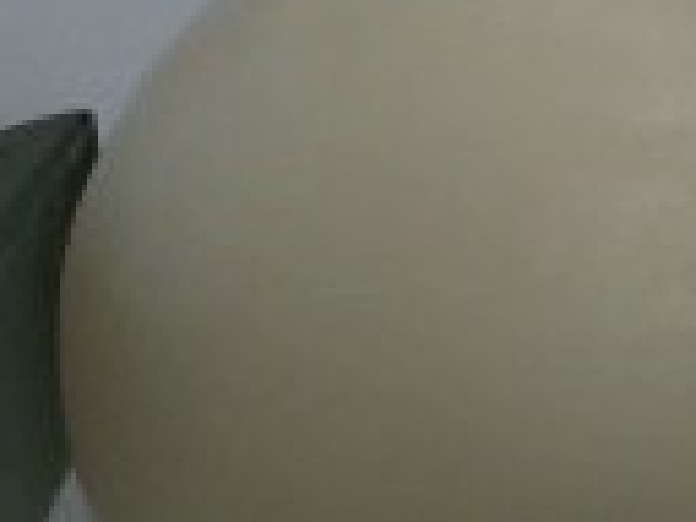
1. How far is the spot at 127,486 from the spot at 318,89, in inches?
1.2 inches
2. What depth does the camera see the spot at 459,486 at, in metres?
0.073 metres
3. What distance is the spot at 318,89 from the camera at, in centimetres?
7.5 centimetres
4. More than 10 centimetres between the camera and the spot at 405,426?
no
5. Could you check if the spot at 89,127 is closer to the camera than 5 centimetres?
no
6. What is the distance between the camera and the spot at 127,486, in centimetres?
8.2 centimetres
